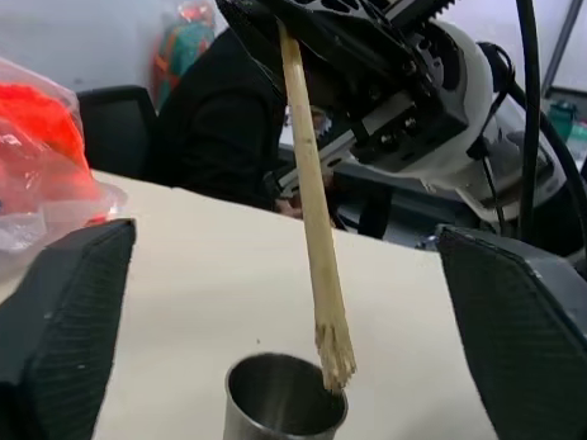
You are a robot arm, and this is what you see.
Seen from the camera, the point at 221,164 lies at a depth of 93.6 cm.
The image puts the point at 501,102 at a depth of 24.5 cm.
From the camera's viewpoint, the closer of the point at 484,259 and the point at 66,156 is the point at 484,259.
